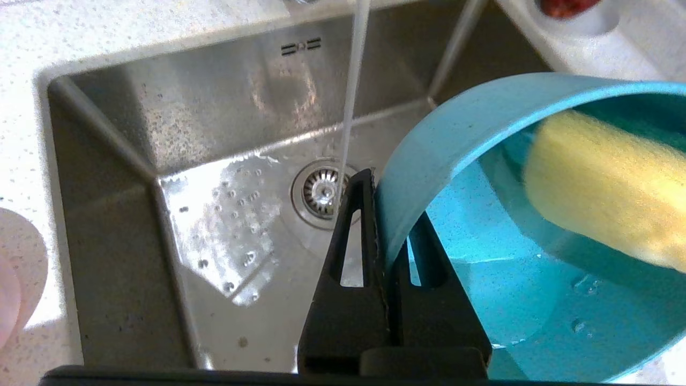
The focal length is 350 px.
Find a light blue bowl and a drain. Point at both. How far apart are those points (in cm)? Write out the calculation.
Light blue bowl: pixel (618, 315), depth: about 14.3 cm
Drain: pixel (315, 183), depth: about 52.2 cm
Gap across the image: about 17.1 cm
Depth gap = 52.2 - 14.3 = 37.9 cm
Distance = sqrt(gap across the image^2 + depth gap^2) = sqrt(17.1^2 + 37.9^2) = 41.6 cm
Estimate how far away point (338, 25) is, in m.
0.390
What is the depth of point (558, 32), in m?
0.376
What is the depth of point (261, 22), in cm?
36.7
